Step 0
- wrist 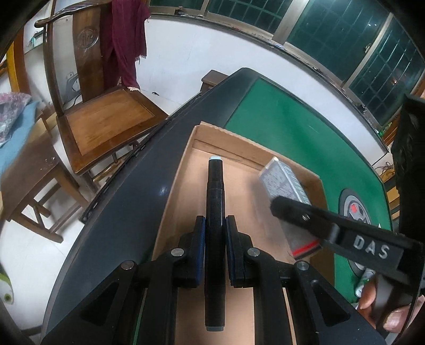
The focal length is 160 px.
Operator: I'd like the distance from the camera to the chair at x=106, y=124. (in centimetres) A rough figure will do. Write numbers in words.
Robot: Forty-eight centimetres
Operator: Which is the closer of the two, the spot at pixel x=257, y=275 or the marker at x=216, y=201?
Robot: The spot at pixel x=257, y=275
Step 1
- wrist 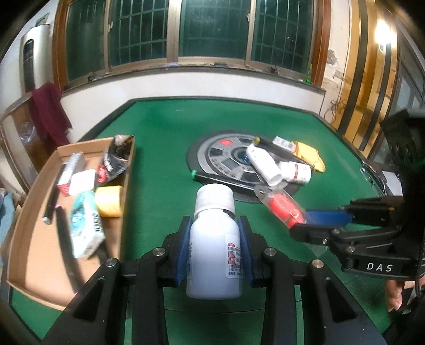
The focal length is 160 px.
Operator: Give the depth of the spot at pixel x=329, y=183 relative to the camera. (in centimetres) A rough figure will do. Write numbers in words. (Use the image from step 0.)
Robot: Twenty-eight centimetres
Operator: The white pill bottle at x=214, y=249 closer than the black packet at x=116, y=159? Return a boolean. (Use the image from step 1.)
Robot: True
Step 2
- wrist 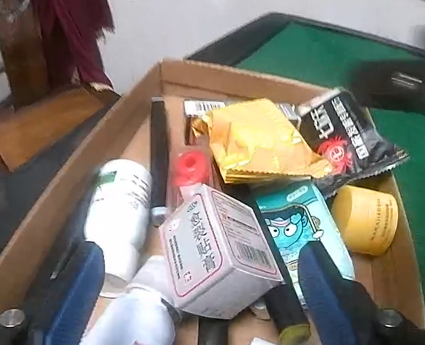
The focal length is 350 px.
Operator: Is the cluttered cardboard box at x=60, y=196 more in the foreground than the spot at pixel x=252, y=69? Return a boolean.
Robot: True
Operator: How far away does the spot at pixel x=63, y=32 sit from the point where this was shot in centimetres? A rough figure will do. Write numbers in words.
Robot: Eighty-seven centimetres
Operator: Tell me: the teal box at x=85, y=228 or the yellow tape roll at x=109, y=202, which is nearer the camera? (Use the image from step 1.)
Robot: The teal box
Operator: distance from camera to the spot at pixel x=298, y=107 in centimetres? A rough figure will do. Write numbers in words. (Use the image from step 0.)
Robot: Forty-three centimetres
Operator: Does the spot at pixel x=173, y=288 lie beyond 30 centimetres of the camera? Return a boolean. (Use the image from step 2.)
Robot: False
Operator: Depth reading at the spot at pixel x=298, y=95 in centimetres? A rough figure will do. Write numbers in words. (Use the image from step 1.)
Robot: One hundred sixteen centimetres
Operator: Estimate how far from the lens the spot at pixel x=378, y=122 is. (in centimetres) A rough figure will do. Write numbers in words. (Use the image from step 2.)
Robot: Thirty-four centimetres
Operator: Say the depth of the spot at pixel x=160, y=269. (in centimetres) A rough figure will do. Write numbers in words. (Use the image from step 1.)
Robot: Seven centimetres
